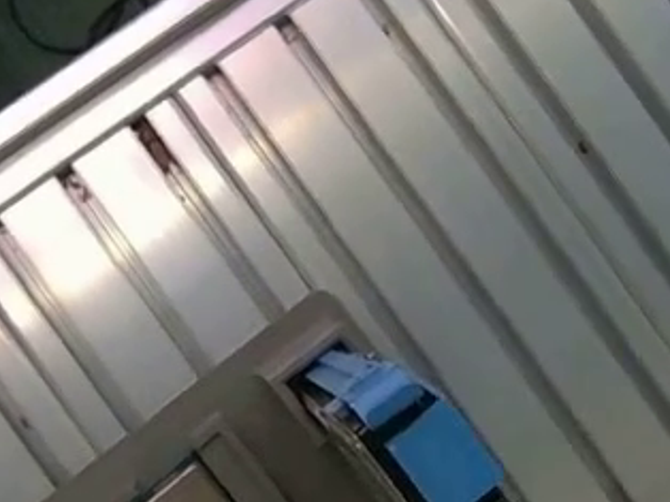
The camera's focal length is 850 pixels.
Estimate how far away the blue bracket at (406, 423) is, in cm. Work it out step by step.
Real size ≈ 2.0 cm
Edges: (384, 448), (435, 393)
Size in pixels = √((435 − 384)² + (448 − 393)²) = 75 px
Distance = focal length × real size / size in pixels = 850 × 2.0 / 75 = 22.7 cm
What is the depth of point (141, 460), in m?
0.37
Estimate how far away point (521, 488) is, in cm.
38.1
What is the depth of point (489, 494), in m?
0.22
